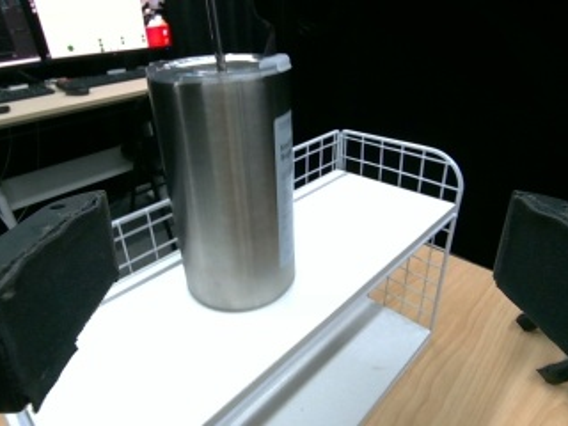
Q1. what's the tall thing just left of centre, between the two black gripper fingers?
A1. It's a stainless steel tumbler with a lid and a straw.

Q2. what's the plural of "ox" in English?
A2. Oxen

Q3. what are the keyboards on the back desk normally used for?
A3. Typing on a computer

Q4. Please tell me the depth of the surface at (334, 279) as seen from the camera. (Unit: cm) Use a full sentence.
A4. From where the picture was taken, the surface at (334, 279) is about 30.1 centimeters away.

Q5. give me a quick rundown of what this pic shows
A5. A robot gripper's view of a metal tumbler on a small white wire-sided rack on a wooden table, with a desk and screens in the background.

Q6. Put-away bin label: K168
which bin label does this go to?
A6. K168

